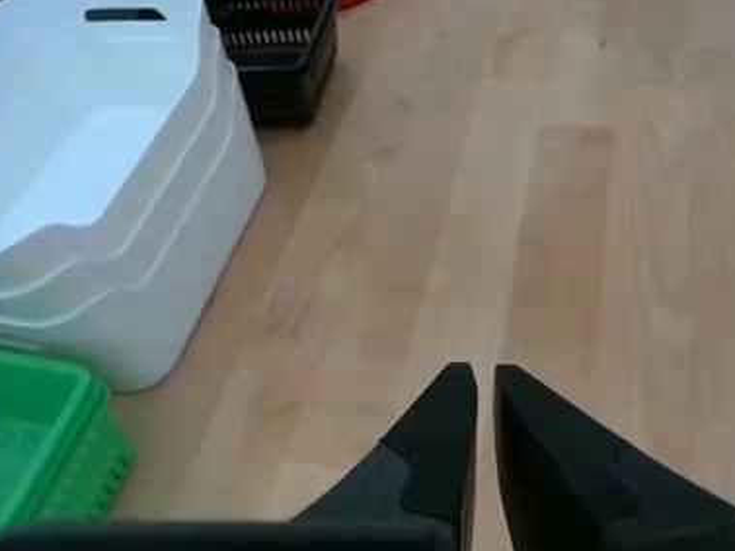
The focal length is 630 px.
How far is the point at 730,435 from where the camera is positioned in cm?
27.0

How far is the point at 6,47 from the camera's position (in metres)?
0.39

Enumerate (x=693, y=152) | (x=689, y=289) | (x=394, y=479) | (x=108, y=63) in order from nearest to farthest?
(x=394, y=479), (x=689, y=289), (x=693, y=152), (x=108, y=63)

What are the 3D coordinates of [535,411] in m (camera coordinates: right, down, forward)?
(0.023, 0.018, 0.083)

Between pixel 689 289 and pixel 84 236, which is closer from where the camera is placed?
pixel 84 236

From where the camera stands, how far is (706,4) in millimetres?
457

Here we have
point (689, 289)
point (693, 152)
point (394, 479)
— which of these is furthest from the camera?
point (693, 152)

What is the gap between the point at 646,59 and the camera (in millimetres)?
434

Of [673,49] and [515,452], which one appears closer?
[515,452]

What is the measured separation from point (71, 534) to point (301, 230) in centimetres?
37.2

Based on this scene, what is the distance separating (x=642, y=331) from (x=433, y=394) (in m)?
0.26

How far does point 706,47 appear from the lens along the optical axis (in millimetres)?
428

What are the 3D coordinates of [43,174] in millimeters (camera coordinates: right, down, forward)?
(-205, -64, 423)

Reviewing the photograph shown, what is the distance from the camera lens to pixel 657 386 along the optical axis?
0.958 feet

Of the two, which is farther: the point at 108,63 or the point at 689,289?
the point at 108,63

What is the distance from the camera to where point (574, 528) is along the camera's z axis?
0.06 m

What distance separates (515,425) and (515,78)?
410 millimetres

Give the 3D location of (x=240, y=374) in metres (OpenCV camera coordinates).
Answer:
(-0.068, 0.054, 0.350)

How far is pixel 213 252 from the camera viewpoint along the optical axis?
37.7 centimetres

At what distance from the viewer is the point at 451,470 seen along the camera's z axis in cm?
6.8

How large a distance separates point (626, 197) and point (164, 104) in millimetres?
301

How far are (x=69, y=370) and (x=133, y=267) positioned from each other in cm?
5.5

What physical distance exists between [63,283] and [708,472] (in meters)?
0.29
